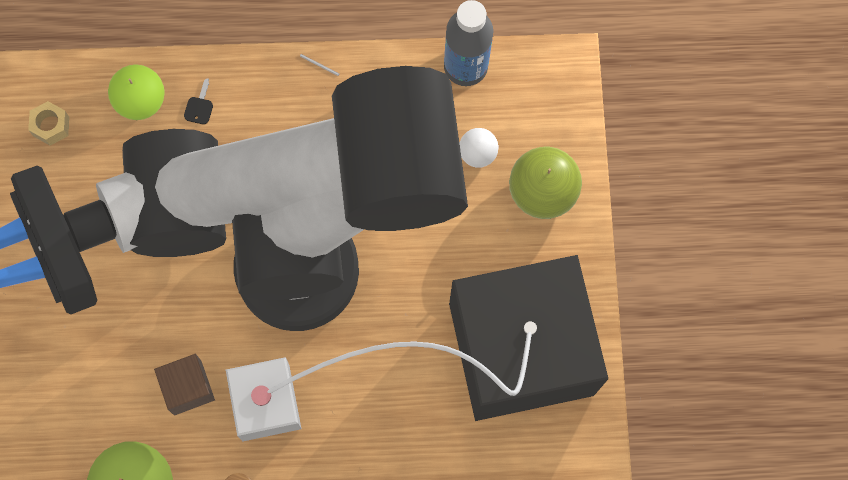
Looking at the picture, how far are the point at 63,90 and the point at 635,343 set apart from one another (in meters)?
1.001

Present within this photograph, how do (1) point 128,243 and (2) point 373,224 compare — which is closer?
(2) point 373,224

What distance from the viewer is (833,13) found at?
229.1 cm

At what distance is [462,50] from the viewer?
1.449 metres

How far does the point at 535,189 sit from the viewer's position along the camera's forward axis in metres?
1.443

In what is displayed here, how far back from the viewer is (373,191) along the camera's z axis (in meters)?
1.084

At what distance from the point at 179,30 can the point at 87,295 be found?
97.9 cm

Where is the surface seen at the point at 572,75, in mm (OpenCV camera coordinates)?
(166, -184, 1547)

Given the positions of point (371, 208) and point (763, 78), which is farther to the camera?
point (763, 78)

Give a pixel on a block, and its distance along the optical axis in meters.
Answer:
(184, 384), 1.406 meters

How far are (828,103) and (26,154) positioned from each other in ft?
4.337

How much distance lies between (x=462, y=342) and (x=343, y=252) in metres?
0.162

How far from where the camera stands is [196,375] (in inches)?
55.45

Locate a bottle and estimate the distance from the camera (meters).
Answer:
(468, 44), 1.441 meters

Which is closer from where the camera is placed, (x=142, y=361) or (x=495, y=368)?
(x=495, y=368)

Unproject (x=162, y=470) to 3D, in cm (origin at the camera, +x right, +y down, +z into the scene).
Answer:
(-25.9, 22.8, 137.0)

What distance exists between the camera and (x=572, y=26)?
227.9cm

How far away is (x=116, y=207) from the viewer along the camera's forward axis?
1.389 metres

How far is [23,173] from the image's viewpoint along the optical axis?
141.2 centimetres
